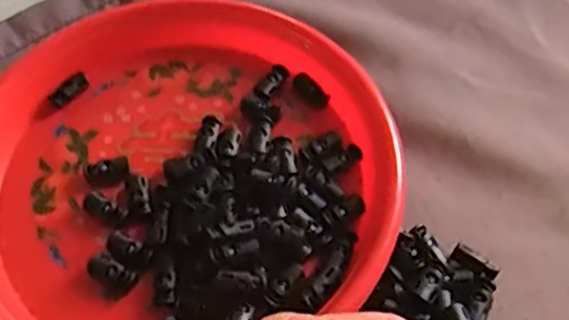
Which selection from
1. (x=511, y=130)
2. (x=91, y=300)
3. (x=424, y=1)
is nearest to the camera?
(x=91, y=300)

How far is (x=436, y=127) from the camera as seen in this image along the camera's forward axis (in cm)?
42.7

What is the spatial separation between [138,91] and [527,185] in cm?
25.7

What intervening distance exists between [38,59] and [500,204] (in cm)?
30.5

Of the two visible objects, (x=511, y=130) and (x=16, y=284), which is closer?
(x=16, y=284)

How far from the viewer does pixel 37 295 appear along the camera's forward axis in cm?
37.8

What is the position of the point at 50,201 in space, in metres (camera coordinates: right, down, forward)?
(-0.140, 0.025, 0.405)

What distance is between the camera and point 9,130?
1.370 ft

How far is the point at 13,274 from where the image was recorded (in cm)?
38.2

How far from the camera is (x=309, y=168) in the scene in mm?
404

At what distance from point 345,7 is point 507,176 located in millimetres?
162

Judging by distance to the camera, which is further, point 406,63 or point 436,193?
point 406,63

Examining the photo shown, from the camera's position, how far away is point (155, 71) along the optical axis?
0.454 meters

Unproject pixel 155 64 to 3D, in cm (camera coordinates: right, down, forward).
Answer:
(-8.8, -6.5, 45.5)

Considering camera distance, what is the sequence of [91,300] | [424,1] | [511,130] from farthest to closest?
[424,1] > [511,130] > [91,300]

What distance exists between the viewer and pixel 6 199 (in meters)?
0.402

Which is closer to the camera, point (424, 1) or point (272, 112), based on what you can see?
point (272, 112)

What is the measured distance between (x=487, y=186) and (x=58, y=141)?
272mm

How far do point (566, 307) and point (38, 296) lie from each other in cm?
29.6

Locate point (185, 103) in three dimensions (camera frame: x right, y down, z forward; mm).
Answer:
(-65, -37, 442)

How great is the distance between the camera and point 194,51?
0.456m

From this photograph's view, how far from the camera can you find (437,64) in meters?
0.452

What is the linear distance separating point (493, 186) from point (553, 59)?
111 millimetres
